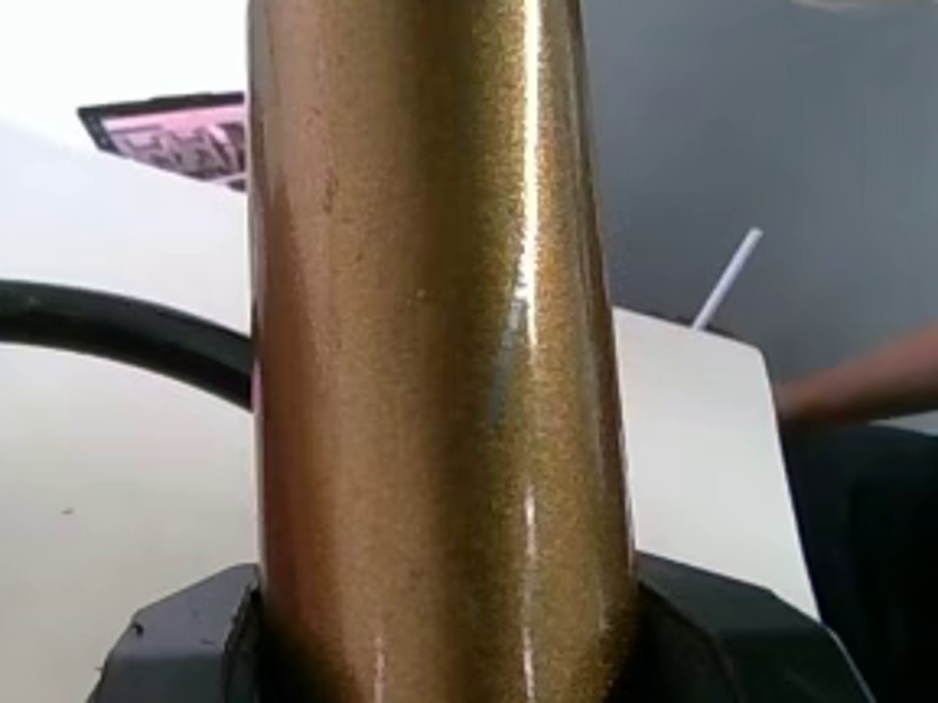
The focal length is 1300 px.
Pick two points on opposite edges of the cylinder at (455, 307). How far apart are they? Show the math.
Physical span ~ 2.3 cm
Edge pixels: (258, 314), (603, 302)
Span in the image = sqrt((603 - 258)**2 + (314 - 302)**2) = 345 px
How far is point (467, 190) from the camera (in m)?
0.082
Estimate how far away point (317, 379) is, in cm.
8.3
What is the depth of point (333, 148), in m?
0.084
